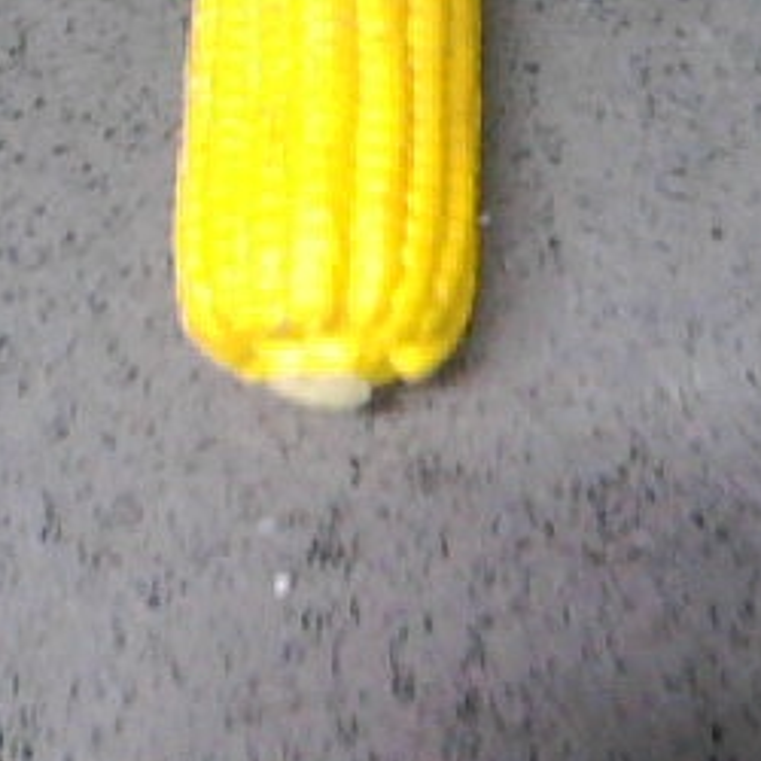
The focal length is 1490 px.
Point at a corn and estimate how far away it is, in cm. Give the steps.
Location: (336, 22)
Edge pixels: (191, 51), (477, 58)
Size in the image = sqrt((477 - 191)**2 + (58 - 51)**2) = 286 px
Real size ~ 4.9 cm
Distance = focal length * real size / size in the image = 1490 * 4.9 / 286 = 25.5 cm
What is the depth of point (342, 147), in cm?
24.0
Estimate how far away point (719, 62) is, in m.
0.295
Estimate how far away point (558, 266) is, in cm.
28.2
